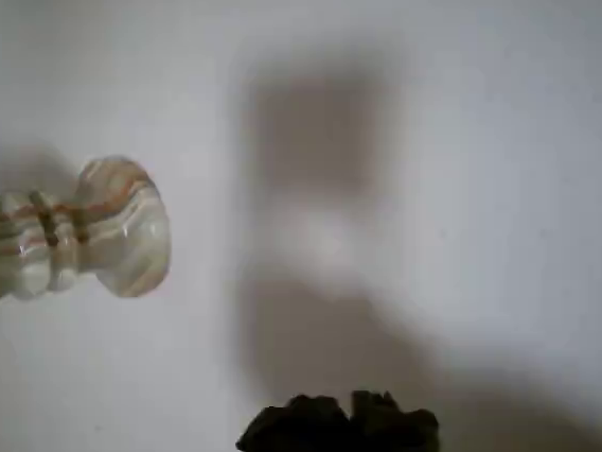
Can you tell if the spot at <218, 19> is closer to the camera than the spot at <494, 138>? No
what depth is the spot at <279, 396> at The depth is 16.5 centimeters.
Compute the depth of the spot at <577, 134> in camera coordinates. It's about 10.3 centimeters away.
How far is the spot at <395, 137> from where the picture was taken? Estimated at 12.3 centimeters.
